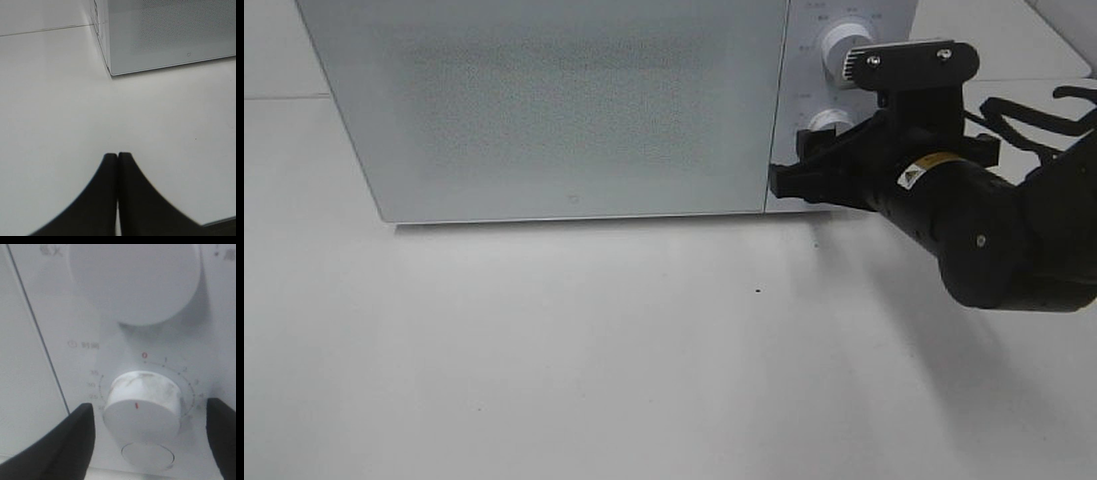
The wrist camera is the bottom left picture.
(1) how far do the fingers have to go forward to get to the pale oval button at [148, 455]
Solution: 25 mm.
